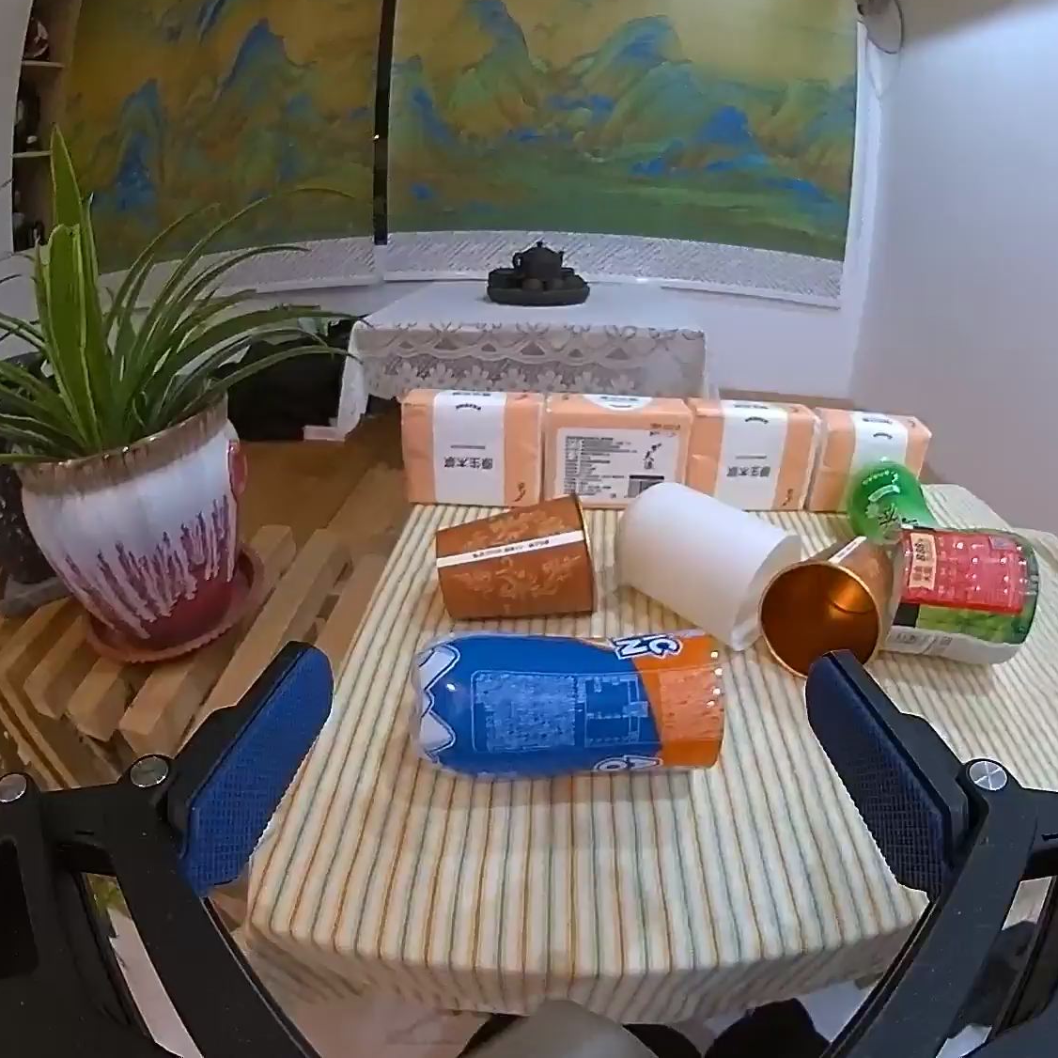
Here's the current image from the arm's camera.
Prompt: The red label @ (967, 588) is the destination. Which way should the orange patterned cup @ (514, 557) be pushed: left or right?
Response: right

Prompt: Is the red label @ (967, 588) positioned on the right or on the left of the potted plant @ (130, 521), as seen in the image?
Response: right

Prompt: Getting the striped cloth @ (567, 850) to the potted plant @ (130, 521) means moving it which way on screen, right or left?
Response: left

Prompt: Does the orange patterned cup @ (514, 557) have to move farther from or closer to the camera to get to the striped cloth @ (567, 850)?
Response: closer

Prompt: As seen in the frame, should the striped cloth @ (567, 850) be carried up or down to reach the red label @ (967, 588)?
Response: up

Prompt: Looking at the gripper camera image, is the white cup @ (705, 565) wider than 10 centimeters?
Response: no

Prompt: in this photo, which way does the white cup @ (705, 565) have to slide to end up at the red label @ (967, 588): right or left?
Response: right

